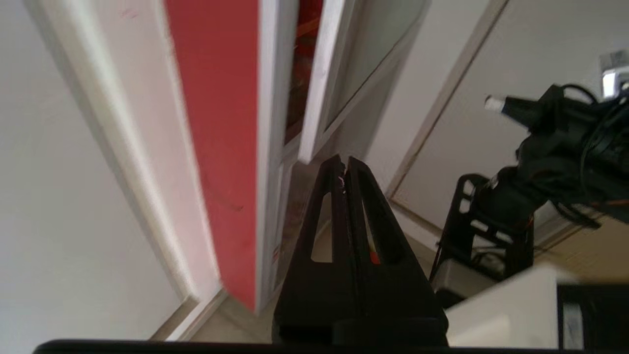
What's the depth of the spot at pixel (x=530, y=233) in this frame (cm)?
59.3 centimetres.

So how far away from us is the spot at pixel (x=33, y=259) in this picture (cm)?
47.3 centimetres.

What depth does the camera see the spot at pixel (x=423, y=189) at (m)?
1.388 metres.

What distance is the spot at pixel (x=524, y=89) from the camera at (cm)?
97.0 centimetres.

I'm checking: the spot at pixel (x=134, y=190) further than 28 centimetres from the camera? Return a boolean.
True

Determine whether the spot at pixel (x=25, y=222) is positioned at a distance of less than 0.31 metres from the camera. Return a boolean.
False

